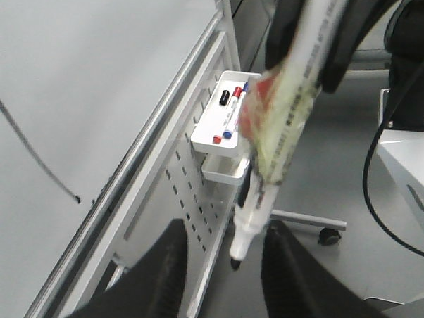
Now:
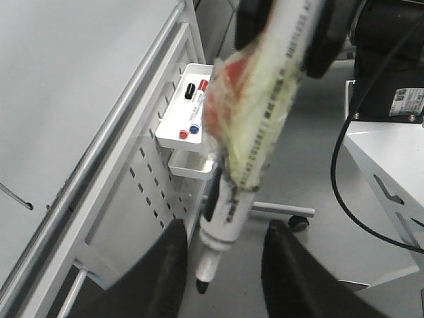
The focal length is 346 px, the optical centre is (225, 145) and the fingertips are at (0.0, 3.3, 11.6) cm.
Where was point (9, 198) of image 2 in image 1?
[61, 190]
